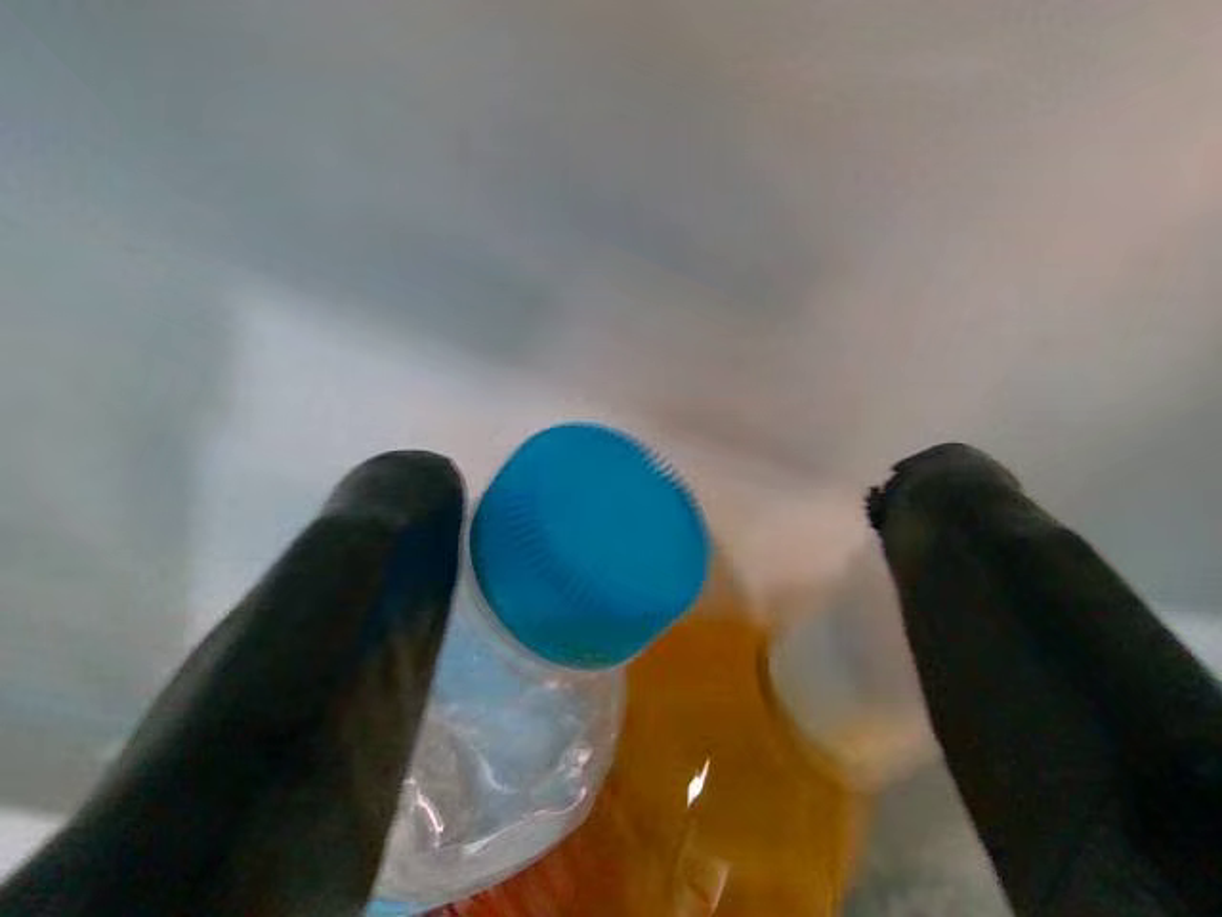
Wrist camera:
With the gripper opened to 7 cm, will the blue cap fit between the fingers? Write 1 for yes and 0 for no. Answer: 1
